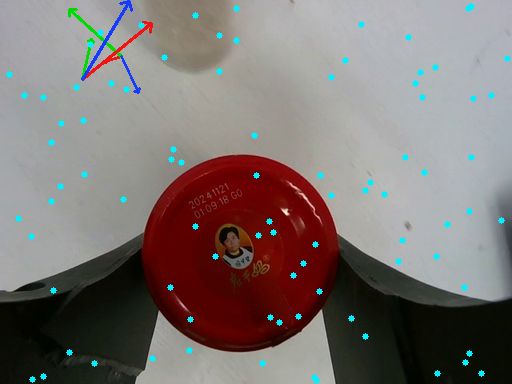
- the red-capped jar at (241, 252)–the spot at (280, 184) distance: 25 millimeters
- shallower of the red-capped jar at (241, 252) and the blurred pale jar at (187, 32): the red-capped jar
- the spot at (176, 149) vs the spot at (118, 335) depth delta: 139 millimeters
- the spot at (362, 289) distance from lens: 84 millimeters
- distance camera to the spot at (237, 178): 99 millimeters
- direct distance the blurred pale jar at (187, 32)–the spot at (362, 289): 223 millimeters
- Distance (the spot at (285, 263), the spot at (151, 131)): 173 millimeters
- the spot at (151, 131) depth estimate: 231 millimeters
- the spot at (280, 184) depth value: 99 millimeters
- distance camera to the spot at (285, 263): 99 millimeters
